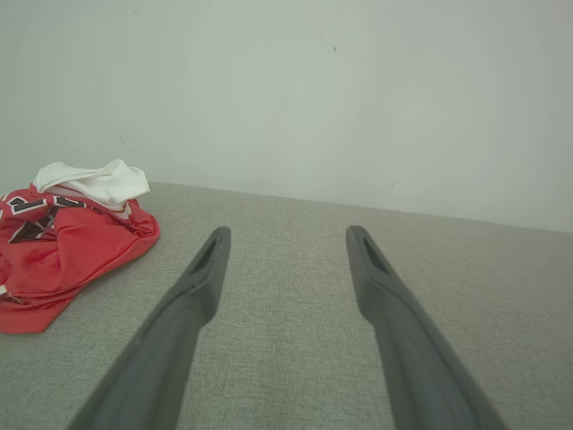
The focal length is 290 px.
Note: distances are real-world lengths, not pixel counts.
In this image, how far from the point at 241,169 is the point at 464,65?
0.49 m

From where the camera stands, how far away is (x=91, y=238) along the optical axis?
0.26 meters

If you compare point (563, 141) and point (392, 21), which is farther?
point (563, 141)

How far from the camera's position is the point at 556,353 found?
0.810 ft

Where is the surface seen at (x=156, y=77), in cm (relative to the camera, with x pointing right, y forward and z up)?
(-25.3, 56.8, 27.0)

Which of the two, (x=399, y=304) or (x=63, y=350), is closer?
(x=399, y=304)

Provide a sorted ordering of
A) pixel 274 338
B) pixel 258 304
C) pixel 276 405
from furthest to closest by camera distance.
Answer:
pixel 258 304 → pixel 274 338 → pixel 276 405

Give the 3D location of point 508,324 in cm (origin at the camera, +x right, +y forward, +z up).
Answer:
(21.6, 27.0, -10.6)

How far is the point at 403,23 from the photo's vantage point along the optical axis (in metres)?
0.53

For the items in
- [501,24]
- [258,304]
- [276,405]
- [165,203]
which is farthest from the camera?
[501,24]

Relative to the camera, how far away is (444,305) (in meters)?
0.28

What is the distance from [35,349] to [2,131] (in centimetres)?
65.8

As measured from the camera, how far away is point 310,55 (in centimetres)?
55.4

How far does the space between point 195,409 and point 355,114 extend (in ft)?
1.86

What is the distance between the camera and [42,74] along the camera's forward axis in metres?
0.56

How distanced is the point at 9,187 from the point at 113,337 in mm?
705

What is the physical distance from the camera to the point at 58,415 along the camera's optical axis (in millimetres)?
166

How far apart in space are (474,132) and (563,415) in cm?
55.4

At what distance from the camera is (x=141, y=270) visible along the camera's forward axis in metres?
0.28

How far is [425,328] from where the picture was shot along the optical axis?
0.215 feet

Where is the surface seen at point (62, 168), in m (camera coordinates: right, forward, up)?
(-0.226, 0.286, 0.047)

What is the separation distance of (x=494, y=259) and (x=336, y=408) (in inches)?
12.40

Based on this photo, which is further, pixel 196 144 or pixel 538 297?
pixel 196 144
